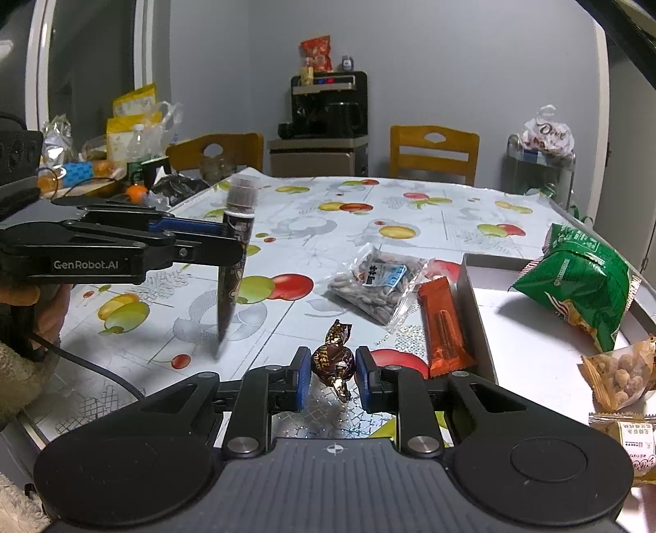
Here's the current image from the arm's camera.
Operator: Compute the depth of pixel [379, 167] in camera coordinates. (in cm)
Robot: Around 154.8 centimetres.
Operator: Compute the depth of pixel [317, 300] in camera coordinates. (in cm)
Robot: Roughly 29.3 centimetres.
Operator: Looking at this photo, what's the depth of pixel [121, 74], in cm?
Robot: 92.5 centimetres or so.
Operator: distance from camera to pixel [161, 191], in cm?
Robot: 57.8 centimetres or so.
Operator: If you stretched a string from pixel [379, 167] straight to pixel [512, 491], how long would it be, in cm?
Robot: I get 165.5 centimetres.
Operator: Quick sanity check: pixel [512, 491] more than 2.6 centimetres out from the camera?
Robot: Yes
